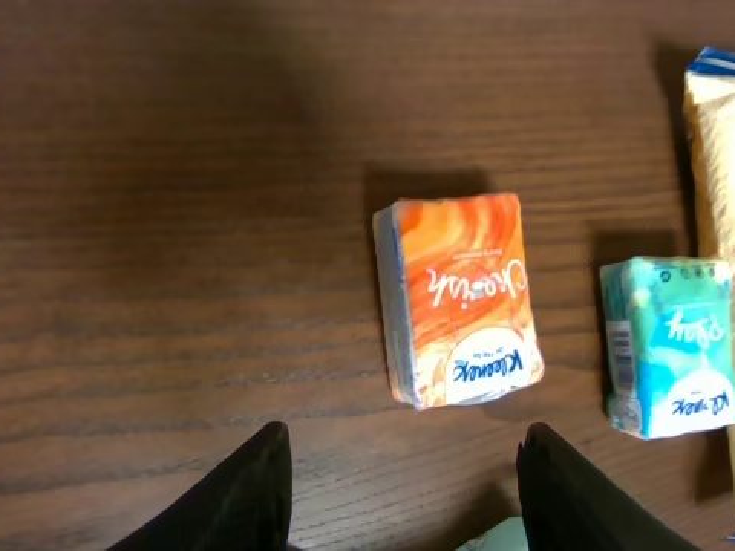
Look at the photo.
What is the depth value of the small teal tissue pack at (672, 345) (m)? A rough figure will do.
I'd estimate 0.19 metres.
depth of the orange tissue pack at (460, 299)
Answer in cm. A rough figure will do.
The camera is 17 centimetres from the orange tissue pack at (460, 299).
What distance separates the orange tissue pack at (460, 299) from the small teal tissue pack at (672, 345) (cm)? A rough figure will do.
Estimated: 9 centimetres.
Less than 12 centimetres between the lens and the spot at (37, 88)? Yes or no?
No
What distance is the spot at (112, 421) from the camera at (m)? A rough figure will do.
Approximately 0.17 metres.
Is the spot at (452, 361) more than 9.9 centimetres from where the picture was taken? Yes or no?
Yes
